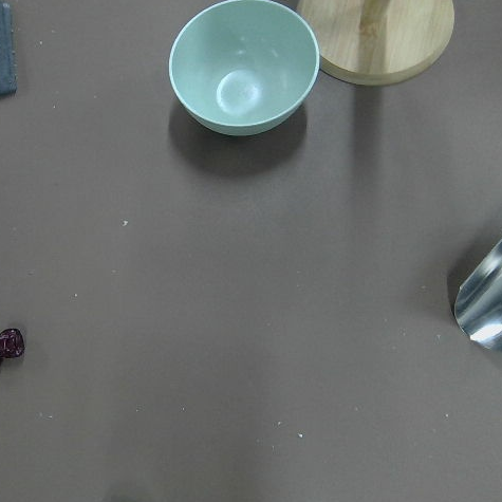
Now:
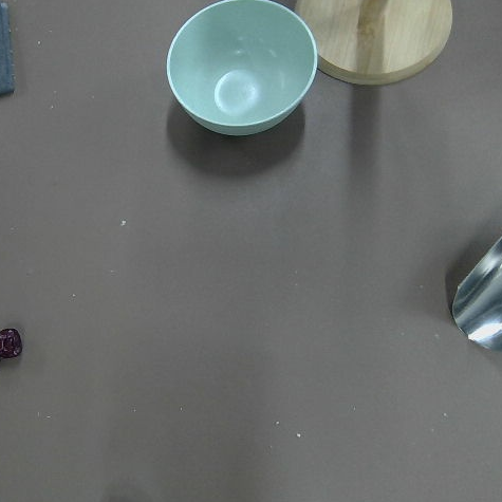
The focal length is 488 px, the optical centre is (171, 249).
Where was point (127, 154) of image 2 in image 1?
[129, 155]
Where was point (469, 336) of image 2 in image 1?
[471, 337]
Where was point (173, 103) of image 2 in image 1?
[176, 103]
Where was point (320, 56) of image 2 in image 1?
[322, 56]
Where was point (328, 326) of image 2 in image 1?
[329, 326]
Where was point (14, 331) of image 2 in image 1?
[16, 331]
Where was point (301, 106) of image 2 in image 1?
[303, 106]
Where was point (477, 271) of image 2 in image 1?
[478, 272]
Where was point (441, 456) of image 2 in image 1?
[442, 456]
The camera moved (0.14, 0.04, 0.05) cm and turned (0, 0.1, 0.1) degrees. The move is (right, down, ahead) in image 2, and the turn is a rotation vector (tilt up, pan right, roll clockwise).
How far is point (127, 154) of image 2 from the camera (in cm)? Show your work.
In image 1: (129, 155)
Lens distortion: small
Without the rotation = (129, 155) rotated by (0, -0.1, -0.1) degrees = (128, 155)
Parallax in x = 128 - 127 = 1 px, too small to triangulate
Depth ~ 49.7 cm
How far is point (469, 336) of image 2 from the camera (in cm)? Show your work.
In image 1: (471, 337)
Lens distortion: small
Without the rotation = (471, 337) rotated by (0, -0.1, -0.1) degrees = (470, 336)
Parallax in x = 470 - 469 = 1 px, too small to triangulate
Depth ~ 40.4 cm
